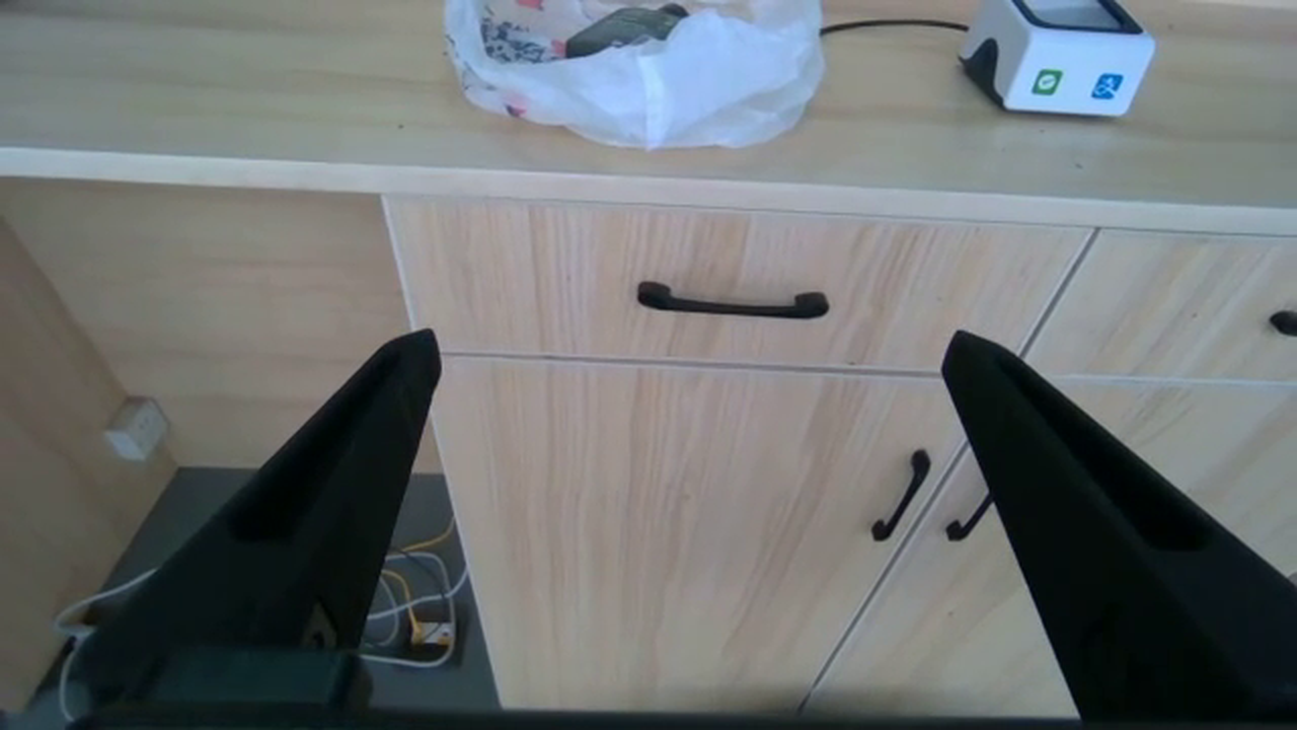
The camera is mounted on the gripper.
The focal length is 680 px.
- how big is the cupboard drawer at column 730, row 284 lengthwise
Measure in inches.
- 17.4 in
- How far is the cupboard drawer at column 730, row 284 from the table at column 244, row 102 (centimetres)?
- 35.0 cm
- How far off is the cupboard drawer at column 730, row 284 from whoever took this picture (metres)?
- 0.460 m
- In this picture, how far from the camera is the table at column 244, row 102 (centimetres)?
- 44.9 cm
